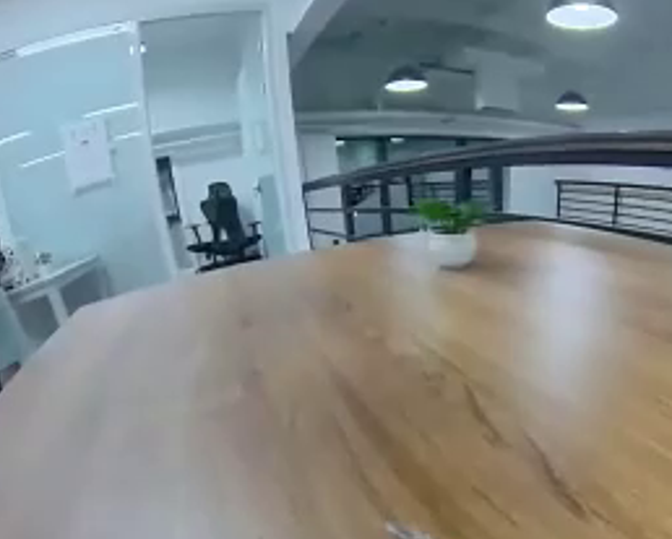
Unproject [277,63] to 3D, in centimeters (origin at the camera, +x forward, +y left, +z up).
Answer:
(312.0, 47.8, 156.5)

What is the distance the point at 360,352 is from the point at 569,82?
7.58 m

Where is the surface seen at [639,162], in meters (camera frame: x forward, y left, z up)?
(0.747, -0.645, 0.288)

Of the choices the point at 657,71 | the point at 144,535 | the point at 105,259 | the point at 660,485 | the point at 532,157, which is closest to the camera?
the point at 660,485

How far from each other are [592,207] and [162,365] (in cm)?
831.1

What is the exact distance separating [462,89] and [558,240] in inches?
216.23

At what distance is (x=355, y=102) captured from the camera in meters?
5.68

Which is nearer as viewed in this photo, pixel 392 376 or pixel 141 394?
pixel 392 376

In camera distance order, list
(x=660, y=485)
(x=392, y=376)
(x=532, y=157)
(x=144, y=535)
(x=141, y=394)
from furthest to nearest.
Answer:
(x=532, y=157) → (x=141, y=394) → (x=392, y=376) → (x=144, y=535) → (x=660, y=485)

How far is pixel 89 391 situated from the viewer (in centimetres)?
30.5

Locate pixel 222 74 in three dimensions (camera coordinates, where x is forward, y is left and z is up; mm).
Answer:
(5195, 1461, 2482)

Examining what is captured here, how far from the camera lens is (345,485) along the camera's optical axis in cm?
14.9

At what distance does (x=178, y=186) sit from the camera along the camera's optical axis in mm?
5549

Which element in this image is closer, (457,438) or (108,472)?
(457,438)

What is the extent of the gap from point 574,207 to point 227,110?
6403mm

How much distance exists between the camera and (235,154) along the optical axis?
5.69 meters

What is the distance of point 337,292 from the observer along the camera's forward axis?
0.46 metres

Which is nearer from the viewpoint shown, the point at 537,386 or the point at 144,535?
the point at 144,535

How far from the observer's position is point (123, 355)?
37.4cm

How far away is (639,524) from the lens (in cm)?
9.1

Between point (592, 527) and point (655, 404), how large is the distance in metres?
0.10

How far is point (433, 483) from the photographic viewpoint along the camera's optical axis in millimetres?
139

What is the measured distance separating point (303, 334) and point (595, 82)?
7696mm
